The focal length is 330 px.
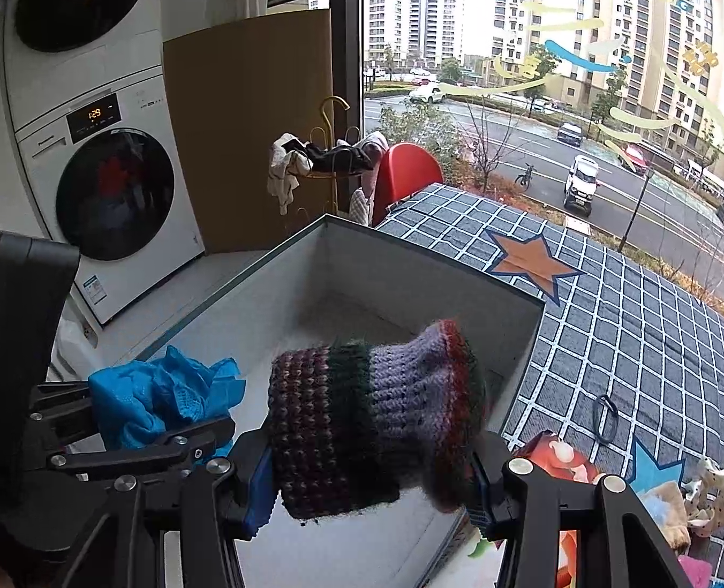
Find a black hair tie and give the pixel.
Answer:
(604, 417)

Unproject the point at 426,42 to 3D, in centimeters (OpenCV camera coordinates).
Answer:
(19.5, -79.8, 80.8)

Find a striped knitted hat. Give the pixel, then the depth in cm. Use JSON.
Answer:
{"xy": [371, 412], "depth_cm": 8.5}

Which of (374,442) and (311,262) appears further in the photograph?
(311,262)

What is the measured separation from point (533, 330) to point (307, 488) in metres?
0.195

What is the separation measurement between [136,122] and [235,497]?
4.136ft

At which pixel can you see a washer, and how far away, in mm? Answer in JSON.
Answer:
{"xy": [114, 192], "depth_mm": 894}

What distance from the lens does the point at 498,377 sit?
265 mm

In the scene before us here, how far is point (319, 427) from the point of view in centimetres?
8.5

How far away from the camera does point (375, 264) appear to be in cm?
28.8

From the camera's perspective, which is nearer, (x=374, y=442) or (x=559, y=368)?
(x=374, y=442)

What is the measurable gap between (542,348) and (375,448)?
0.278m

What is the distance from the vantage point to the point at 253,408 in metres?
0.255

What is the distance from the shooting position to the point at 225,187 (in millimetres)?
1156

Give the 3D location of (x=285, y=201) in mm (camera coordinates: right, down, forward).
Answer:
(-226, -275, 932)

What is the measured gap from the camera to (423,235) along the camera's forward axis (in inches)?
17.38

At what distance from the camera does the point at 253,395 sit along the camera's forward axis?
265 mm

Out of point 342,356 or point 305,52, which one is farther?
point 305,52

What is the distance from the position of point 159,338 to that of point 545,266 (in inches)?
17.24

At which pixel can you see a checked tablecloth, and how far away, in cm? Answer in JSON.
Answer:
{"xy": [633, 326], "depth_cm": 31.1}

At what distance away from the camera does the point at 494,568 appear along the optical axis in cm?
11.0
